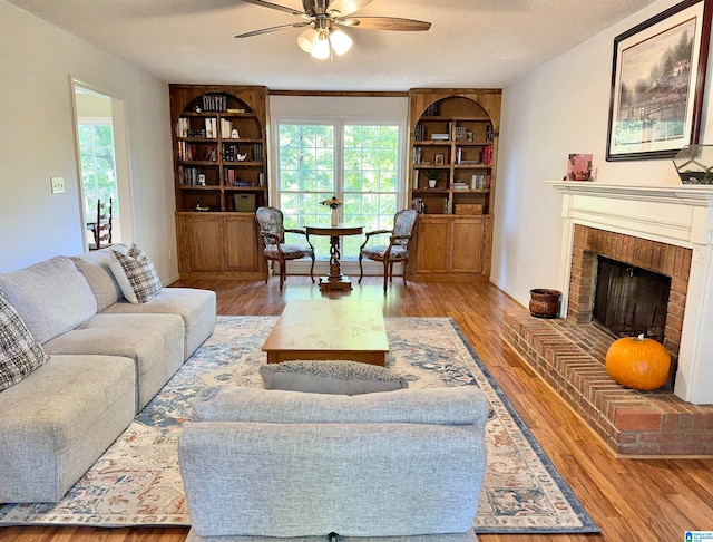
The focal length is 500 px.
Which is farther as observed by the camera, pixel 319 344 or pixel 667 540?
pixel 319 344

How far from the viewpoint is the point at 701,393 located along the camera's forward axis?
8.35ft

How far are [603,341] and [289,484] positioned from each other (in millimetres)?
2882

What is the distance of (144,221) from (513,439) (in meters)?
4.50

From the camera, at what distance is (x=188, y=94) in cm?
627

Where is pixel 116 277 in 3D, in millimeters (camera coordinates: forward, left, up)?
(3639, 1761, -45)

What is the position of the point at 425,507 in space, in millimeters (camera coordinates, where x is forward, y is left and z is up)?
(1291, -178, -616)

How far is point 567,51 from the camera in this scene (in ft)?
14.3

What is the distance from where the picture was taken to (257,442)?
1229 millimetres

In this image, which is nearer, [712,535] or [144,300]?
[712,535]

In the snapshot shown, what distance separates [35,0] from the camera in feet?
10.6

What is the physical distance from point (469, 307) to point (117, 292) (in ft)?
11.2

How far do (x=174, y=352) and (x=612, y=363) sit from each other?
2705 mm

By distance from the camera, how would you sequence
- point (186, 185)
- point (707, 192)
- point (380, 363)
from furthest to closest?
point (186, 185) → point (380, 363) → point (707, 192)

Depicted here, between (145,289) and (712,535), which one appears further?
(145,289)

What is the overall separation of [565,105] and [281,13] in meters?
2.63

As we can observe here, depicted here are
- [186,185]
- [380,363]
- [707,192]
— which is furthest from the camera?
[186,185]

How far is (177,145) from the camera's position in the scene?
21.0 feet

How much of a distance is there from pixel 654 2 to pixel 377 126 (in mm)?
3930

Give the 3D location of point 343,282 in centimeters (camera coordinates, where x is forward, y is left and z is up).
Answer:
(600, 16, -14)

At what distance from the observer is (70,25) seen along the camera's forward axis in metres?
3.75

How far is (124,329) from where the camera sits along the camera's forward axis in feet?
9.92

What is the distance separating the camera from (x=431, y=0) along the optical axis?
3.11m
